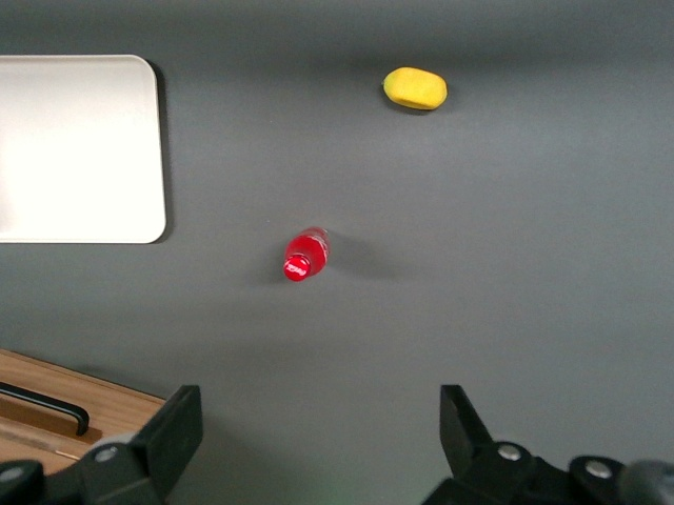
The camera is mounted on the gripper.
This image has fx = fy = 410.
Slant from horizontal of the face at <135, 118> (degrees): 0 degrees
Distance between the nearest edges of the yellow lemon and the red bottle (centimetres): 19.7 centimetres
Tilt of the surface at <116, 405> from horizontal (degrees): 79 degrees
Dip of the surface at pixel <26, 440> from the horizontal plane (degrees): 12 degrees
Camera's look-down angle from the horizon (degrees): 80 degrees
